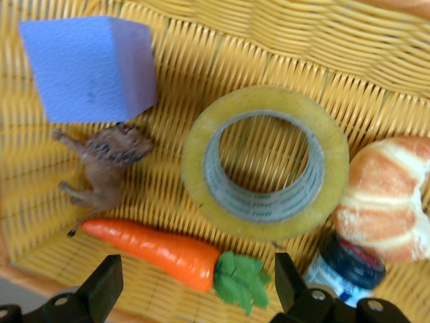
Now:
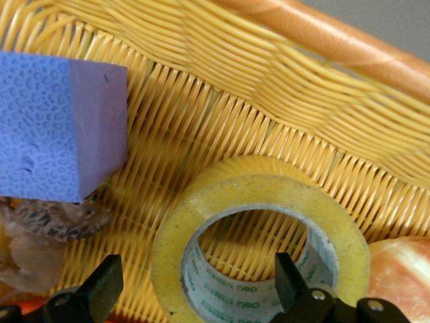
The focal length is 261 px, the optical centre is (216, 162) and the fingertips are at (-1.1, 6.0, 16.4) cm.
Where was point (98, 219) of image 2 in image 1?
[142, 147]
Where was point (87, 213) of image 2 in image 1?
[134, 141]
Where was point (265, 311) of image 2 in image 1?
[275, 207]
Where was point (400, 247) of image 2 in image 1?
[385, 143]
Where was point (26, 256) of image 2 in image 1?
[97, 178]
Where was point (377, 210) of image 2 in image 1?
[369, 120]
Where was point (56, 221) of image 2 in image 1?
[113, 149]
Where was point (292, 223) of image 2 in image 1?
[296, 140]
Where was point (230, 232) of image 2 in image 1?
[245, 154]
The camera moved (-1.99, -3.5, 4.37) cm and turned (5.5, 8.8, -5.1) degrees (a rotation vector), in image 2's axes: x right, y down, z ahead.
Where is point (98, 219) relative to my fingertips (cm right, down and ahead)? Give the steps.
Same point in image 1: (142, 147)
Lens distortion: small
Without the rotation = (142, 147) rotated by (-5.5, -8.8, 5.1) degrees = (97, 163)
Shift in y = 163 − 219 = -56 px
Pixels from centre = 163 − 162 = 1 px
Depth = (focal length × move down − pixels from centre × move ahead) / shift = (261 × (-3.5) − 1 × 4.37) / (-56) = (-913.5 − 4.37) / (-56) = -917.87 / (-56) = 16.4 cm
Right of the camera = (x − centre x) × depth / focal length = (98 − 216) × 16.4 / 261 = -7.4 cm
Down from the camera = (y − centre y) × depth / focal length = (219 − 162) × 16.4 / 261 = 3.6 cm
From the fingertips = (right, down, depth) − fingertips = (-7.4, 3.6, 16.4) − (-1.1, 6.0, 16.4) = (-6.3, -2.4, 0.0) cm
Would closing now pinch that exact spot? no
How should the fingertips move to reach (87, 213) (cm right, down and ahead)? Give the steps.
Same point in image 1: (134, 141)
Lens distortion: small
Without the rotation = (134, 141) rotated by (-5.5, -8.8, 5.1) degrees = (89, 156)
Shift in y = 156 − 213 = -57 px
Pixels from centre = 156 − 162 = -6 px
Depth = (focal length × move down − pixels from centre × move ahead) / shift = (261 × (-3.5) − (-6) × 4.37) / (-57) = (-913.5 − (-26.22)) / (-57) = -887.28 / (-57) = 15.6 cm
Right of the camera = (x − centre x) × depth / focal length = (87 − 216) × 15.6 / 261 = -7.7 cm
Down from the camera = (y − centre y) × depth / focal length = (213 − 162) × 15.6 / 261 = 3.0 cm
From the fingertips = (right, down, depth) − fingertips = (-7.7, 3.0, 15.6) − (-1.1, 6.0, 16.4) = (-6.6, -3.0, -0.8) cm
Would closing now pinch that exact spot? no
